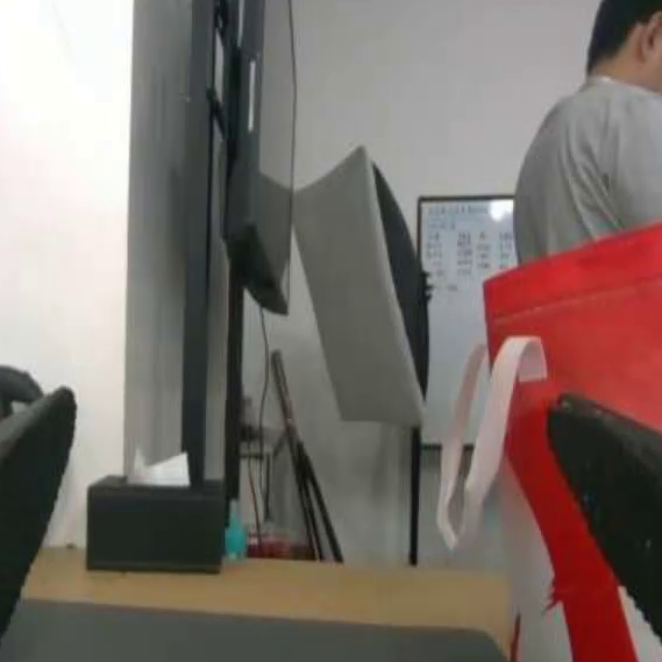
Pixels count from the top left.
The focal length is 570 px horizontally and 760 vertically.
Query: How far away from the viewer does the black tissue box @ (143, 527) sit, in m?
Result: 0.848
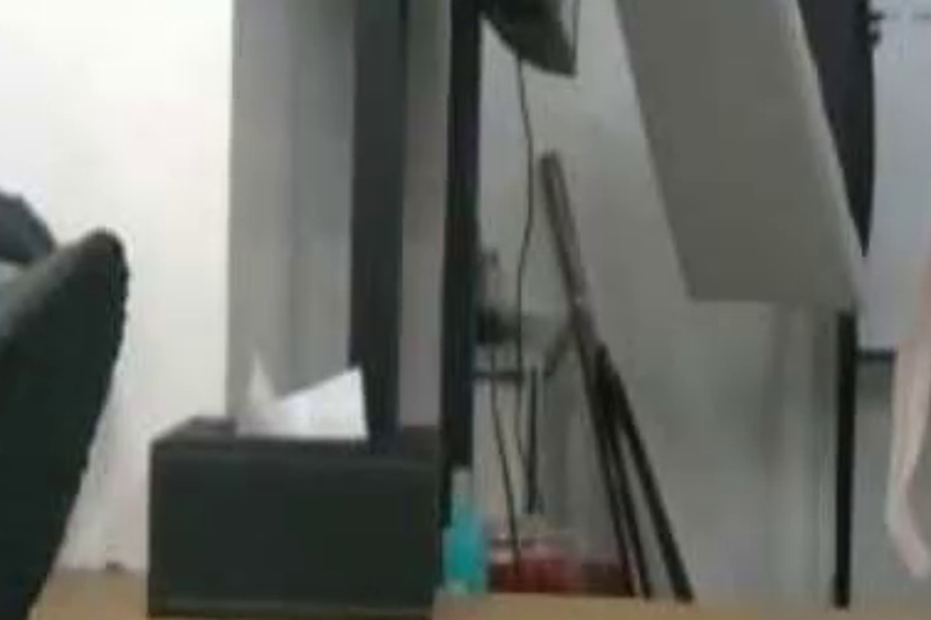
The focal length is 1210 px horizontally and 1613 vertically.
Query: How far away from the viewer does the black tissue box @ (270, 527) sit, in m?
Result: 0.848
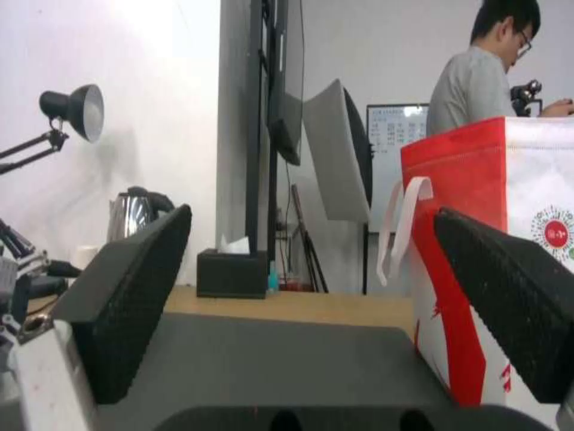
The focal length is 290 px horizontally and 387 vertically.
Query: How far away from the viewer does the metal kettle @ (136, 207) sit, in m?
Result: 0.856
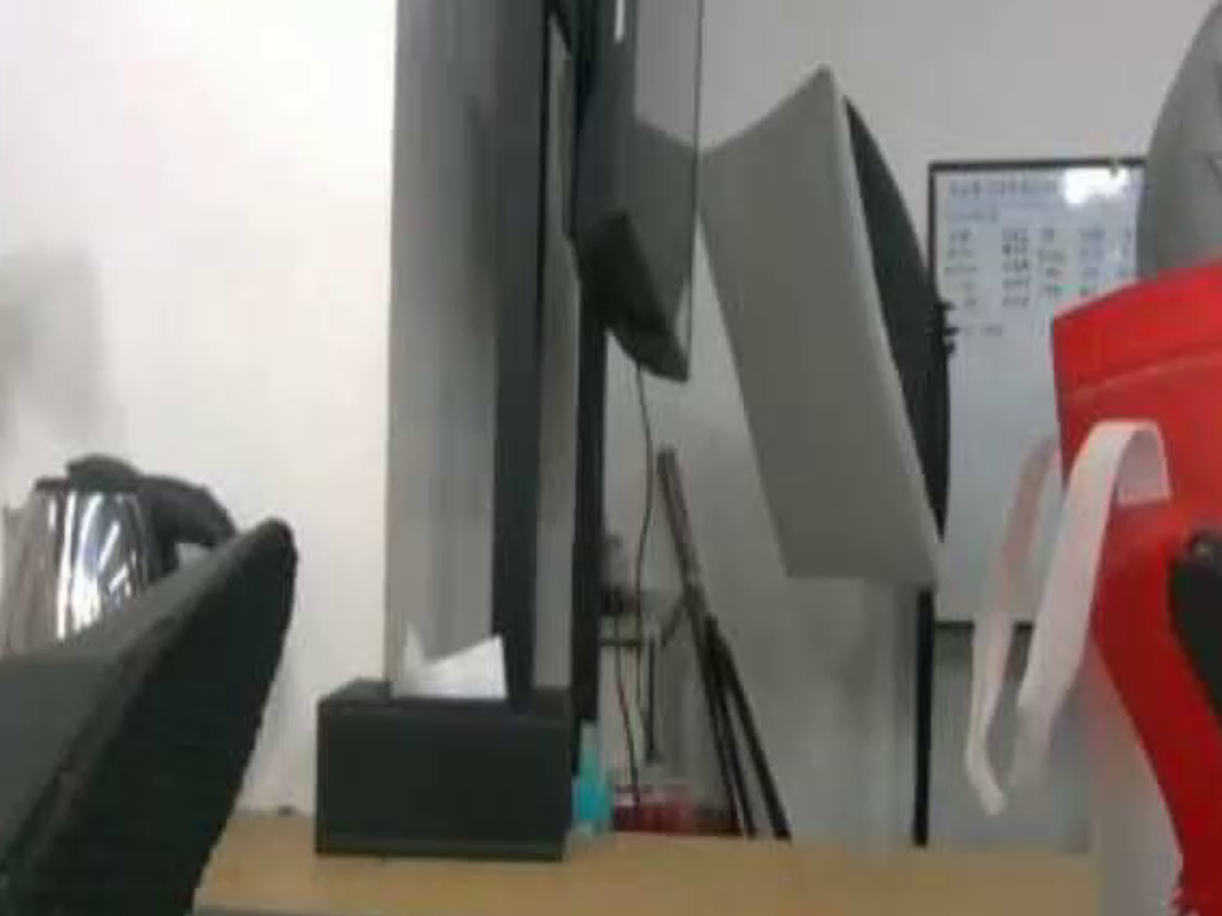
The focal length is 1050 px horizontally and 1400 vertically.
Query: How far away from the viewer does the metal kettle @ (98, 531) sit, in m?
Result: 0.856
